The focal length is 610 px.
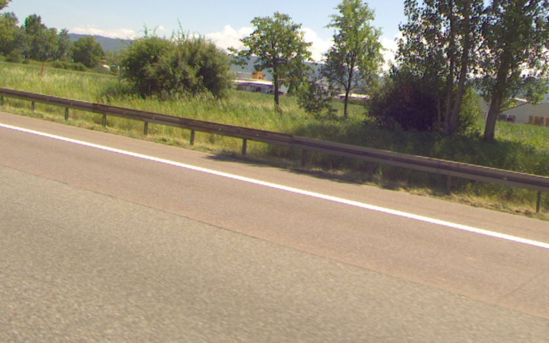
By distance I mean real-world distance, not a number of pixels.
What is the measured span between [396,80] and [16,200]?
1318cm

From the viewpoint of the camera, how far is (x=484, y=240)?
8.49 m

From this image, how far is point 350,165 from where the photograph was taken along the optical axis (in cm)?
1680

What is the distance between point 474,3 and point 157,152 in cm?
1057

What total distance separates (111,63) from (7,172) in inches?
670

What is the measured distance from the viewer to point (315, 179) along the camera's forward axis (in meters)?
13.7

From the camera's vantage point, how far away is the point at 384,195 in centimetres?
1236

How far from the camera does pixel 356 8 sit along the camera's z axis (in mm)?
22936

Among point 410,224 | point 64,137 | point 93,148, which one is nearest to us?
point 410,224

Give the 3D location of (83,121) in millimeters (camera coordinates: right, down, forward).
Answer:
(-6876, -1803, 23007)

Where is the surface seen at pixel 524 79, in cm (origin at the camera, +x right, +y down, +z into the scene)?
(738, -257, 1705)

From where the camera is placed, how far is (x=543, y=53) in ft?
58.0

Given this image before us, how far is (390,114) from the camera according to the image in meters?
19.9

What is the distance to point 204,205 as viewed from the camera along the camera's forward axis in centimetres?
882

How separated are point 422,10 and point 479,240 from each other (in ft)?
41.7

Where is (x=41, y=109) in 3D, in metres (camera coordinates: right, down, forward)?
(-9.27, -2.46, 25.52)

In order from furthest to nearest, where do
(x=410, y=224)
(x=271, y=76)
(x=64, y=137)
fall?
(x=271, y=76)
(x=64, y=137)
(x=410, y=224)

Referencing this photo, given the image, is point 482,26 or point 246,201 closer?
point 246,201

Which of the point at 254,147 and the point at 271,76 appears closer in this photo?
the point at 254,147

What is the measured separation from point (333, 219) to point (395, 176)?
24.5 feet

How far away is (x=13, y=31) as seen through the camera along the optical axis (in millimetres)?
37327

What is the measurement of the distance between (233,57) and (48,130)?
8.31 meters

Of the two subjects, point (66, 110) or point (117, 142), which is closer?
point (117, 142)
